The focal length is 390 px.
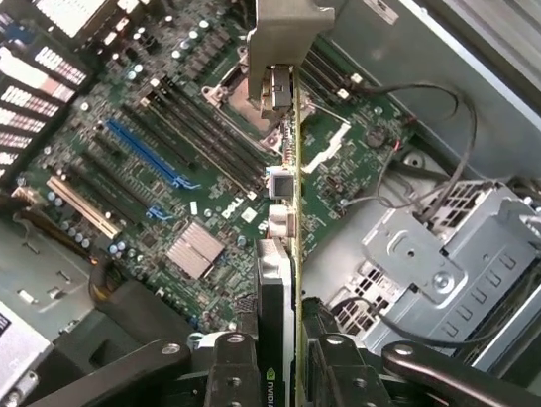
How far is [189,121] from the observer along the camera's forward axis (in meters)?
0.394

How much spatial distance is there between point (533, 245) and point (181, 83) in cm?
35.2

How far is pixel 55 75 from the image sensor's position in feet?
1.091

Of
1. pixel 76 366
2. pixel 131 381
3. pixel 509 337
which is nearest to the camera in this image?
pixel 131 381

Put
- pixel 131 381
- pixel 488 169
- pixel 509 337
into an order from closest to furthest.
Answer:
pixel 131 381 → pixel 509 337 → pixel 488 169

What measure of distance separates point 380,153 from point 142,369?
1.196ft

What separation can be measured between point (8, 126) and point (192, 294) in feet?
0.758

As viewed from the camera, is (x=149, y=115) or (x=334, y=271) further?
(x=334, y=271)

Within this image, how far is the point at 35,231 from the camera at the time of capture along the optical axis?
0.363m

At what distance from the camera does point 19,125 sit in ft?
1.111

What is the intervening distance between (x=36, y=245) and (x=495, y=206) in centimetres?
40.6

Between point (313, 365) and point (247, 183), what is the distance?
0.982 ft

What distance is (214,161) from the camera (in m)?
0.397

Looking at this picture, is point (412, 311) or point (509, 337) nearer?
point (509, 337)

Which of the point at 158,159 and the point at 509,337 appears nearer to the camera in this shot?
the point at 509,337

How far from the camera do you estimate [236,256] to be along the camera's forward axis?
40.5 cm

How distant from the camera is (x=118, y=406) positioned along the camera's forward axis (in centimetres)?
8.3

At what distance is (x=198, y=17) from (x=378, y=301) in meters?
0.330

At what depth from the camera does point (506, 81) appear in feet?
0.877

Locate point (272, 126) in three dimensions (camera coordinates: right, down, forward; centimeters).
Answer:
(0.2, -7.9, 39.8)

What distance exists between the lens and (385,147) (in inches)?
16.21

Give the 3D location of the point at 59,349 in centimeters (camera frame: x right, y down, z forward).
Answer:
(-14.0, 9.7, 25.3)

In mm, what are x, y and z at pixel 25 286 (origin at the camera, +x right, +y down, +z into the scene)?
(-185, 62, 286)
